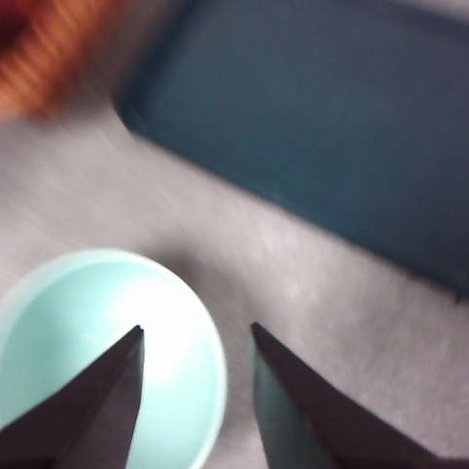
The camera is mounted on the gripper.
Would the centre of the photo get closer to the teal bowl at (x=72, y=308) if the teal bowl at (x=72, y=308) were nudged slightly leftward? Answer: No.
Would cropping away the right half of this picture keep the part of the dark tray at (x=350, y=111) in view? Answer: No.
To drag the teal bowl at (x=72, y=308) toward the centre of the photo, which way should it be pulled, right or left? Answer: Right.
